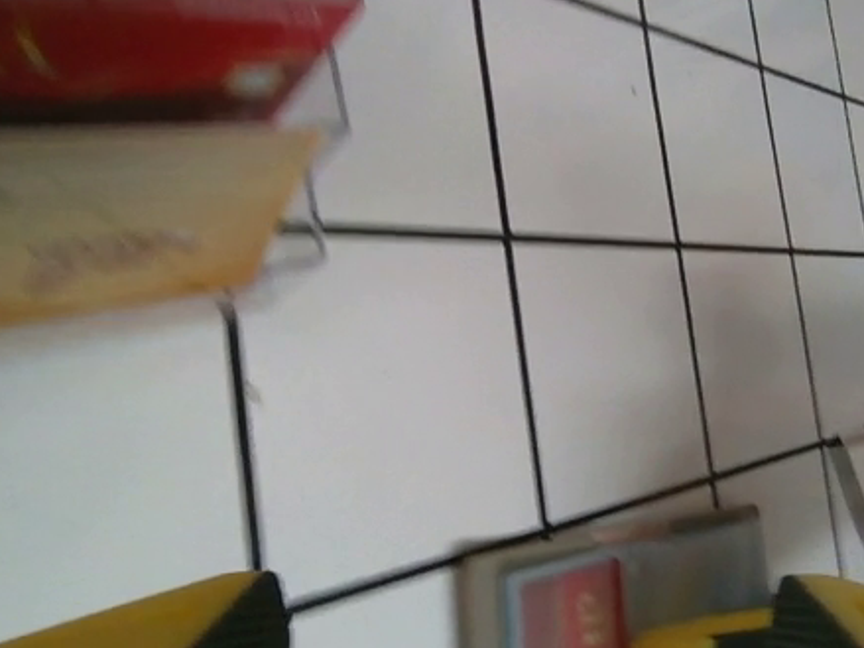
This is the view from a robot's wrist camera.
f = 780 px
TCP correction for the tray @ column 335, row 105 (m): 0.06 to the left, 0.03 up
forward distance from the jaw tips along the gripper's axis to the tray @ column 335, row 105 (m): 0.16
